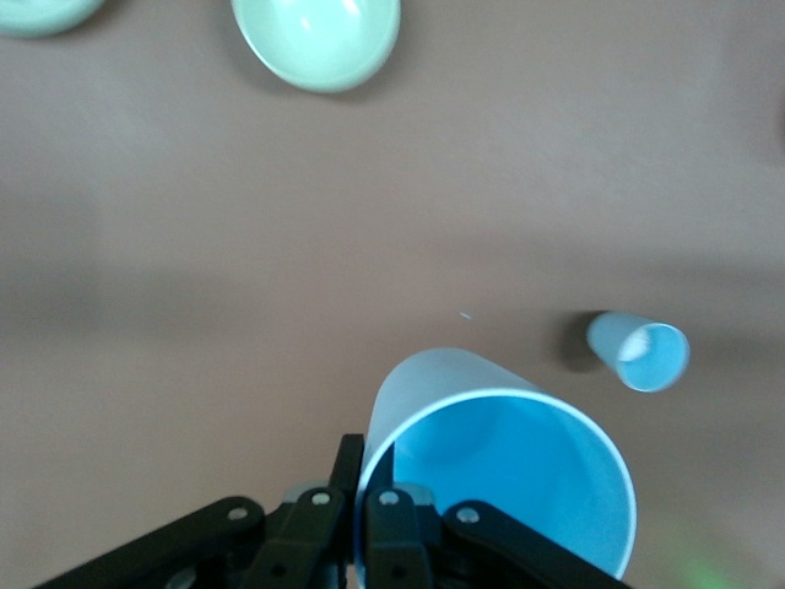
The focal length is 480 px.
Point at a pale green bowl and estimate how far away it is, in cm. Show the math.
Location: (323, 46)
Edges: (250, 46), (393, 46)
Span in the image = 393 - 250 = 143 px
Actual span ≈ 12.1 cm
Depth = focal length · actual span / span in the image = 480 · 12.1 / 143 = 40.6 cm
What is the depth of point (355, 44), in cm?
43.7
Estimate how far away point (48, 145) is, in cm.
44.1
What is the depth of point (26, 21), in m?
0.40
